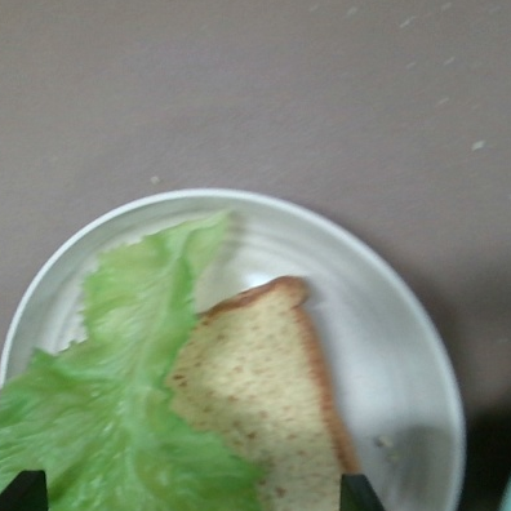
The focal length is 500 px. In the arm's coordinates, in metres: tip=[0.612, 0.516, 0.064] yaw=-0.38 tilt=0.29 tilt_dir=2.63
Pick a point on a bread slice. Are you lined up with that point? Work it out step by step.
Bread slice: pixel (249, 380)
Spot straight below the gripper: (216, 464)
Offset right in the picture ≈ 0.006 m
Offset up in the picture ≈ 0.025 m
Picture right, in the arm's axes = (cos(yaw), sin(yaw)) = (cos(-0.38), sin(-0.38)) = (0.929, -0.371)
Picture up, in the arm's axes = (-sin(yaw), cos(yaw)) = (0.371, 0.929)
Move = offset right × picture right + offset up × picture up = 0.006 × (0.929, -0.371) + 0.025 × (0.371, 0.929) = (0.015, 0.021) m
New position = tip + move = (0.612, 0.516) + (0.015, 0.021) = (0.627, 0.537) m
Length of the move = √(0.015² + 0.021²) = 0.026 m
Lined up (within 0.02 m)? 0.026 ≥ 0.02, so no
